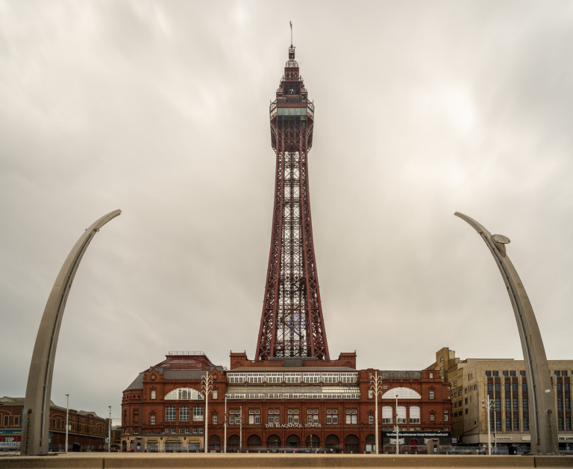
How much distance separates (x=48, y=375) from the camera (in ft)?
109

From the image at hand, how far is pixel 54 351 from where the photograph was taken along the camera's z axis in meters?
33.7

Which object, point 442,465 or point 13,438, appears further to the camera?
point 13,438

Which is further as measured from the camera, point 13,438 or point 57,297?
point 13,438

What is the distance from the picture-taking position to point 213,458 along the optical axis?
91.8 feet

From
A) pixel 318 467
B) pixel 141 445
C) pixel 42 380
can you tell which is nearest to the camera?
pixel 318 467

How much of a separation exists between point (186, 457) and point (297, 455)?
551cm

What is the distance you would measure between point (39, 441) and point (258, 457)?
1067cm

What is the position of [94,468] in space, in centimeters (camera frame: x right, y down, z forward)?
(-708, 863, 2745)

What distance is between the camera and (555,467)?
2817 cm

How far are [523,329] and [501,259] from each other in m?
3.41

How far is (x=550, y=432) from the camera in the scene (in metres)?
32.4

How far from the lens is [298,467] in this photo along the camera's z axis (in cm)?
2770

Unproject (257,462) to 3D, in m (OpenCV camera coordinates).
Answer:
(-1.09, 8.48, 27.67)

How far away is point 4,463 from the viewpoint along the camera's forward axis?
2762cm

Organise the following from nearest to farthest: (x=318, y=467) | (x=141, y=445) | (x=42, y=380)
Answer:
(x=318, y=467), (x=42, y=380), (x=141, y=445)

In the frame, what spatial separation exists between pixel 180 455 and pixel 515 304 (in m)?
16.6

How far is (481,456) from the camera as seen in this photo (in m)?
28.5

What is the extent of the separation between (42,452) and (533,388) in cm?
2190

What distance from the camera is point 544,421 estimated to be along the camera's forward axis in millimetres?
32719

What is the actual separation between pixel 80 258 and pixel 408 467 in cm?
1787

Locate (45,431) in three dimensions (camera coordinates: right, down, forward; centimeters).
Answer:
(-1060, 868, 3281)
